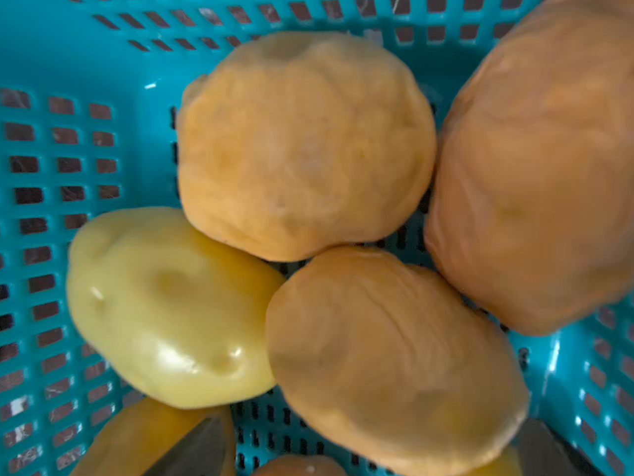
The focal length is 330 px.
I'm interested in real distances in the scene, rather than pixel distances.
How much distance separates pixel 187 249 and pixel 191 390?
0.158ft

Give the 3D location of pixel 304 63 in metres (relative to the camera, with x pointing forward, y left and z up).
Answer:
(0.088, 0.003, 0.042)

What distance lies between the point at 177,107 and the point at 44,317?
9.8cm

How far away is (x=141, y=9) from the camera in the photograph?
0.396 feet

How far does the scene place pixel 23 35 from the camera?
131 mm

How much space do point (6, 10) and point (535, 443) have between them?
0.651 ft

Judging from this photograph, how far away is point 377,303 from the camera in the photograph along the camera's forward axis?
90mm

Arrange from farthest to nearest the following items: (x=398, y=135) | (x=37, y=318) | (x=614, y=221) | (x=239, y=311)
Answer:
(x=37, y=318)
(x=239, y=311)
(x=398, y=135)
(x=614, y=221)

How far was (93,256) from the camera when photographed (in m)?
0.132

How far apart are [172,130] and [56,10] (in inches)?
2.02

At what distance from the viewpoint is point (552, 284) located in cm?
7.5

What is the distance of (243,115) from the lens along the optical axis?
0.093m

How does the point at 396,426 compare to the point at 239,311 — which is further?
the point at 239,311

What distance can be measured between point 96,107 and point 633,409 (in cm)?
22.7

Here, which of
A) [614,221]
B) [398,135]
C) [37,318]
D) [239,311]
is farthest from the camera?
[37,318]

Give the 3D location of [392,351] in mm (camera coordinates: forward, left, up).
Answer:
(86, -20, -28)

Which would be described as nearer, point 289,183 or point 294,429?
point 289,183

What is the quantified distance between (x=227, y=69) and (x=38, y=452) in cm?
16.3

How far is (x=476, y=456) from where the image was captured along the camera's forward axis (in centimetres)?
8.9

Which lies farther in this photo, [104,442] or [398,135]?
[104,442]

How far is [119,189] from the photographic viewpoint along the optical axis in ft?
0.544

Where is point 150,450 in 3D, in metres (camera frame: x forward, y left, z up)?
(0.134, 0.060, -0.073)

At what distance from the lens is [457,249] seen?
0.091 m
